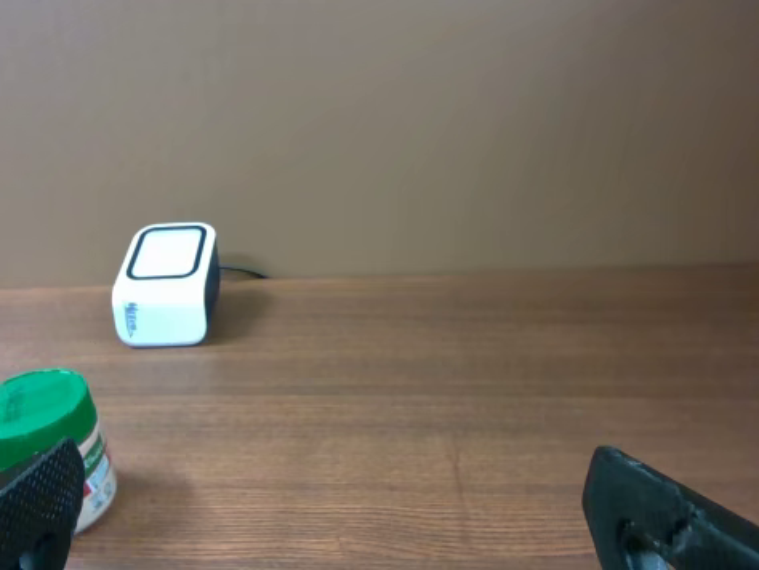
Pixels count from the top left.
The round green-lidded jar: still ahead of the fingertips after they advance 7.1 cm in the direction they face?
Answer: Yep
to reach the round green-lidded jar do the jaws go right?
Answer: Nope
